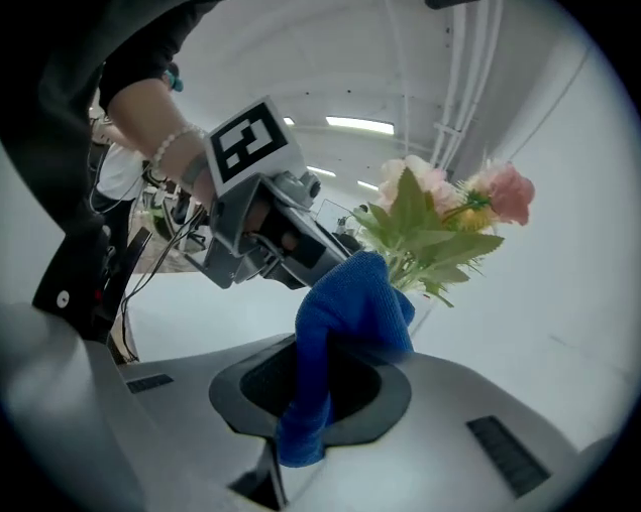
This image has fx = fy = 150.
Operator: Point to a blue cloth, then give the depth in inches. Answer in JSON.
Robot: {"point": [345, 310], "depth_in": 3.4}
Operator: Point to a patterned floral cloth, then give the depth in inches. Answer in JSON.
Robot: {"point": null, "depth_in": null}
